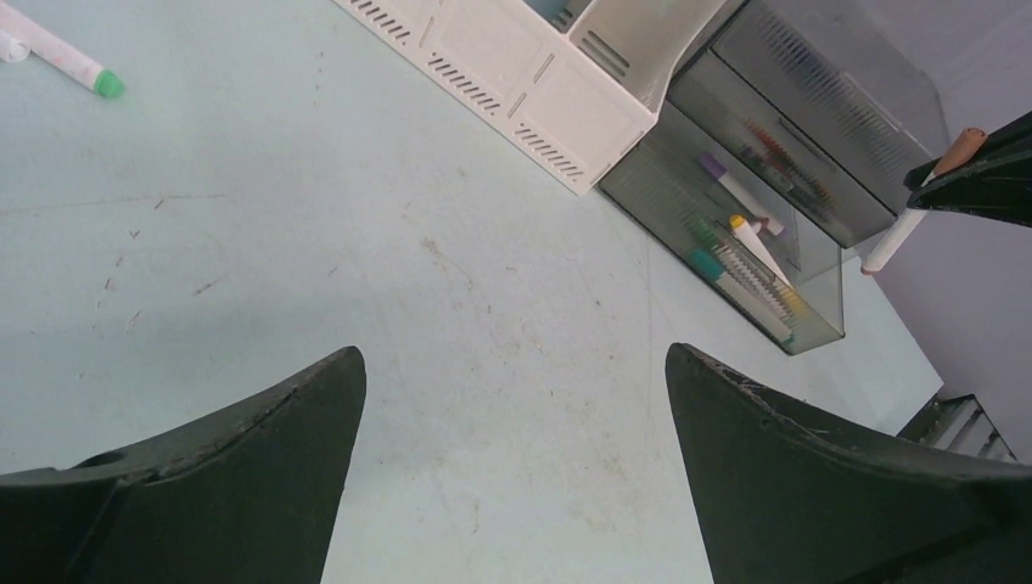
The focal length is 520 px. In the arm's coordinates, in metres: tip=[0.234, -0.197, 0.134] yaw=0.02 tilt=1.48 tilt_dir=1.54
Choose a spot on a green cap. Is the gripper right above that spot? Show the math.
Green cap: at (108, 85)
Going straight down, the gripper lands at: (374, 464)
Gap right in the image ≈ -0.160 m
Gap up in the image ≈ 0.156 m
Image right, in the arm's axes = (cos(yaw), sin(yaw)) = (cos(0.02), sin(0.02)) = (1.000, 0.020)
Image up, in the arm's axes = (-sin(yaw), cos(yaw)) = (-0.020, 1.000)
Move = gap right × image right + gap up × image up = -0.160 × (1.000, 0.020) + 0.156 × (-0.020, 1.000) = (-0.163, 0.153) m
New position = tip + move = (0.234, -0.197) + (-0.163, 0.153) = (0.071, -0.044) m
Length of the move = √((-0.163)² + 0.153²) = 0.224 m
Lined up (within 0.02 m)? 0.224 ≥ 0.02, so no
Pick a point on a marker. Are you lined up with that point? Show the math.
Marker: at (707, 161)
Going straight down, the gripper lands at: (374, 464)
Gap right in the image ≈ 0.264 m
Gap up in the image ≈ 0.311 m
Image right, in the arm's axes = (cos(yaw), sin(yaw)) = (cos(0.02), sin(0.02)) = (1.000, 0.020)
Image up, in the arm's axes = (-sin(yaw), cos(yaw)) = (-0.020, 1.000)
Move = gap right × image right + gap up × image up = 0.264 × (1.000, 0.020) + 0.311 × (-0.020, 1.000) = (0.258, 0.316) m
New position = tip + move = (0.234, -0.197) + (0.258, 0.316) = (0.492, 0.119) m
Length of the move = √(0.258² + 0.316²) = 0.408 m
Lined up (within 0.02 m)? 0.408 ≥ 0.02, so no
